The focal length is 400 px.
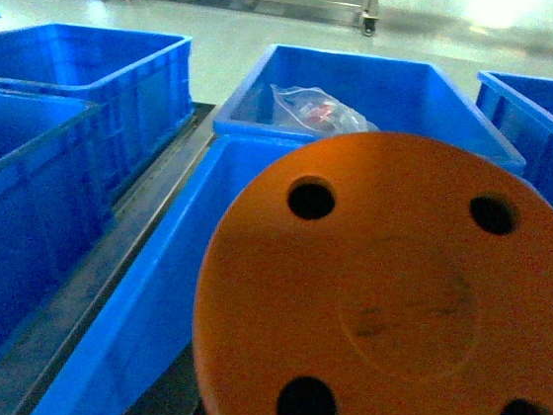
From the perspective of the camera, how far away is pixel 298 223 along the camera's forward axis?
3.02 inches

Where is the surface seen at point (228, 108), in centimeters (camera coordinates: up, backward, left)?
(12.0, -48.1, 5.8)

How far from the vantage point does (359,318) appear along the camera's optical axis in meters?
0.07

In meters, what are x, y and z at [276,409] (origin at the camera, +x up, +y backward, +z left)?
(-0.030, -0.059, 0.000)

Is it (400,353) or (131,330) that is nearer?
(400,353)

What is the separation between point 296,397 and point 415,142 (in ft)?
0.19

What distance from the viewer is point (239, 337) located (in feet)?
0.21

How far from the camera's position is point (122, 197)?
1.967 feet

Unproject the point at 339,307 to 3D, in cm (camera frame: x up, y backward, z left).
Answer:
(-1.7, -6.7, -1.1)

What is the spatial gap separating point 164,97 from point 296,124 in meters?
0.27

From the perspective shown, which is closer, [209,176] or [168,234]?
[168,234]

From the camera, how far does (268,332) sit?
0.213ft

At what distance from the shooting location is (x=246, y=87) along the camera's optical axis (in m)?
0.57

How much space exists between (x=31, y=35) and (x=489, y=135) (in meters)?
0.87

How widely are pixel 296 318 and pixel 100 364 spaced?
157 millimetres

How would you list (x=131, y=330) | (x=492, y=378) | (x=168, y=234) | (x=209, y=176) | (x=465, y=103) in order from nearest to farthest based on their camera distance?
(x=492, y=378)
(x=131, y=330)
(x=168, y=234)
(x=209, y=176)
(x=465, y=103)

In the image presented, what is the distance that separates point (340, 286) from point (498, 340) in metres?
0.03

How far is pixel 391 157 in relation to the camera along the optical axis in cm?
8.3

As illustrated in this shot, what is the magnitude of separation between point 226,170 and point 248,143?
0.123 ft

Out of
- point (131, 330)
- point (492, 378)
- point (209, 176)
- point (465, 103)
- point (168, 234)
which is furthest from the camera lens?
point (465, 103)

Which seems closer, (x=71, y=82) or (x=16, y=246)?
(x=16, y=246)

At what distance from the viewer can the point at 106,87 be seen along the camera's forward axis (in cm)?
52.8

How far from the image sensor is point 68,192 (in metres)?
0.43
